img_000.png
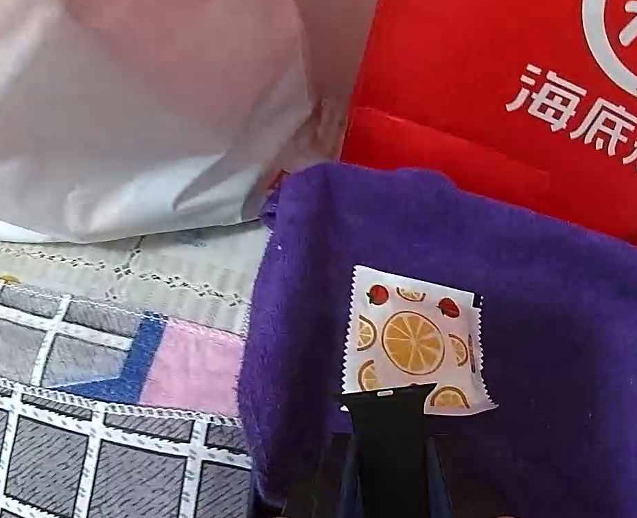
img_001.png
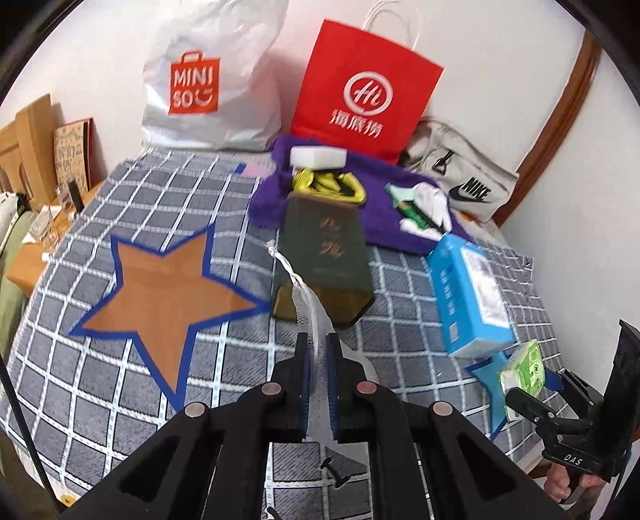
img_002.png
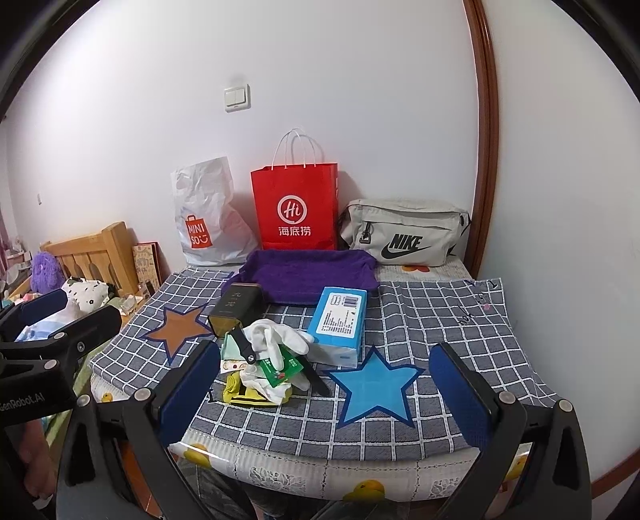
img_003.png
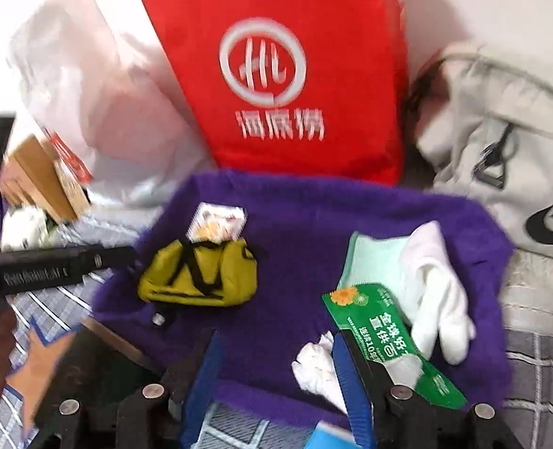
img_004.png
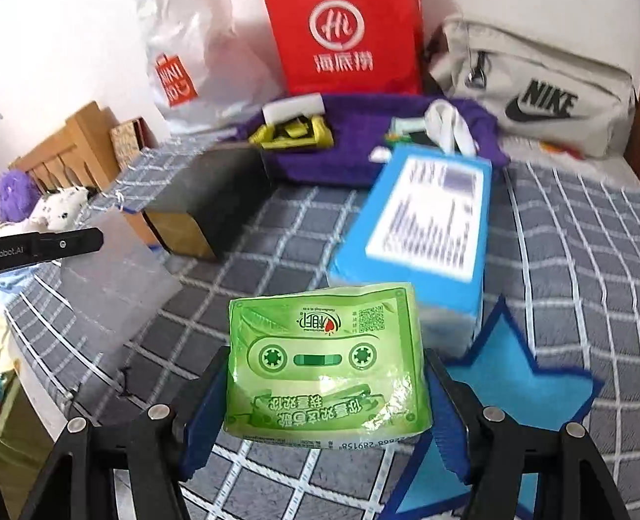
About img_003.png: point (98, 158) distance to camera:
29.6 centimeters
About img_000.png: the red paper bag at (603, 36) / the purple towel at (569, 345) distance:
14.9 centimeters
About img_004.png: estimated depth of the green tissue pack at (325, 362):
9.8 centimeters
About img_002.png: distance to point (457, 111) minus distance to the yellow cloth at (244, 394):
23.4 centimeters
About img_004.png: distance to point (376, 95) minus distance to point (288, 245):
14.0 centimeters
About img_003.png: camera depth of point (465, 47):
17.0 centimeters
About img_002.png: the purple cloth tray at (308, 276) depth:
64.8 centimeters
